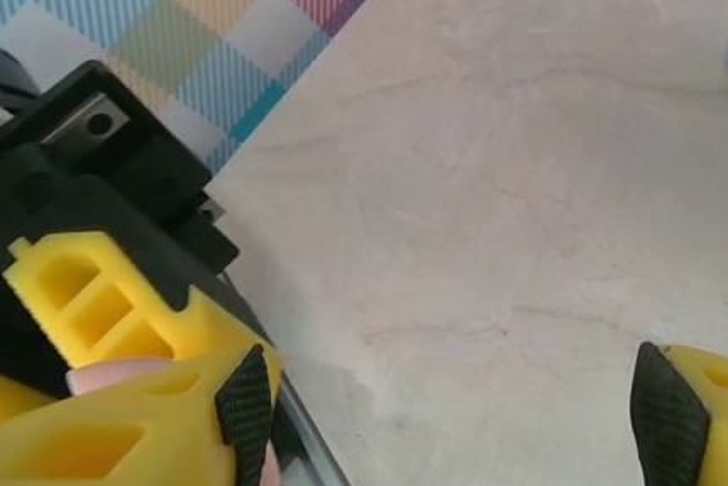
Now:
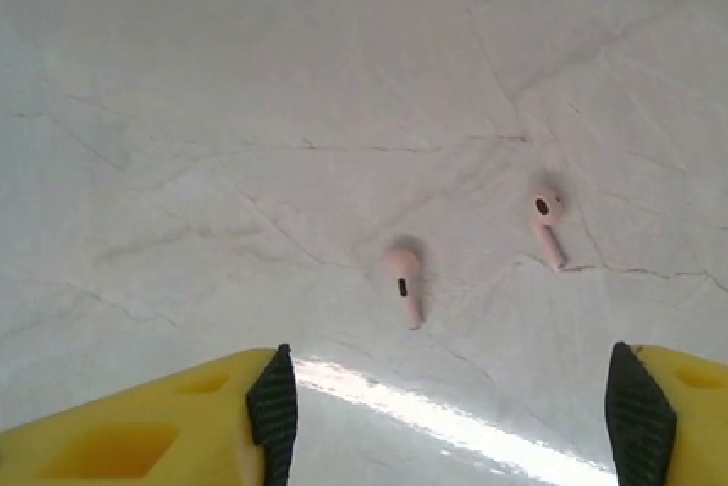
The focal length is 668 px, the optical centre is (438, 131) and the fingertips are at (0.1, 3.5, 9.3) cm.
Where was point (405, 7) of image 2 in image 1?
out of view
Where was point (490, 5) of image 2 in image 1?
out of view
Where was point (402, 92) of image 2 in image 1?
out of view
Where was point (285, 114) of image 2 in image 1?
[715, 272]
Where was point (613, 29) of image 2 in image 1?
out of view
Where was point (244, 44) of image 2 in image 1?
[700, 214]
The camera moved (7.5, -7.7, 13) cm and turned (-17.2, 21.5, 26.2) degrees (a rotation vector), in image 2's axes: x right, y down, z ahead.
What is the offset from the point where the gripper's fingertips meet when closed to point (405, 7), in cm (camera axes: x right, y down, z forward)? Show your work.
In image 1: out of view, so can't triangulate
Depth ≈ 28.5 cm
Right of the camera = (x - centre x) × depth / focal length = (405 - 438) × 28.5 / 668 = -1.4 cm
Down from the camera = (y - centre y) × depth / focal length = (7 - 131) × 28.5 / 668 = -5.3 cm
Offset = (right, down, depth) - fingertips = (-1.4, -5.3, 28.5) - (0.1, 3.5, 9.3) = (-1.5, -8.8, 19.2) cm
If I closed now, would that point be between the fingertips? no
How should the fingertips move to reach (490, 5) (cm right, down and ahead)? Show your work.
In image 1: out of view, so can't triangulate
Depth ≈ 27.2 cm
Right of the camera = (x - centre x) × depth / focal length = (490 - 438) × 27.2 / 668 = 2.1 cm
Down from the camera = (y - centre y) × depth / focal length = (5 - 131) × 27.2 / 668 = -5.1 cm
Offset = (right, down, depth) - fingertips = (2.1, -5.1, 27.2) - (0.1, 3.5, 9.3) = (2.0, -8.6, 17.9) cm
If I closed now, would that point be between the fingertips? no
